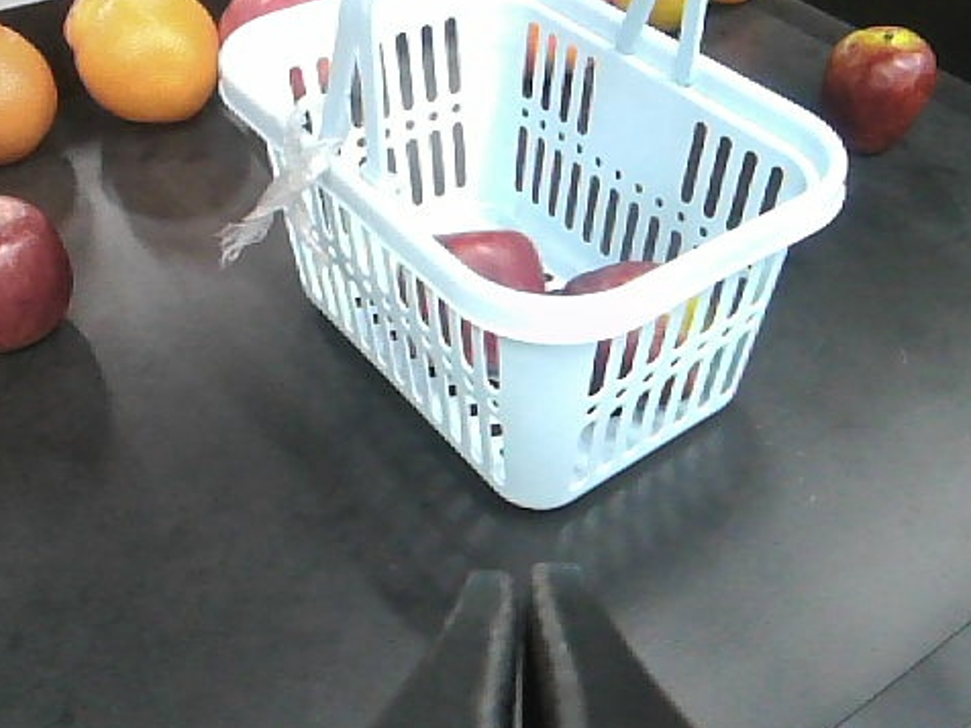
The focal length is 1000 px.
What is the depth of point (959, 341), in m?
0.571
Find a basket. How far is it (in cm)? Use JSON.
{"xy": [492, 96], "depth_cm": 58.9}
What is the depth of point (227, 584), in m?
0.447
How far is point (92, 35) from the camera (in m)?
0.653
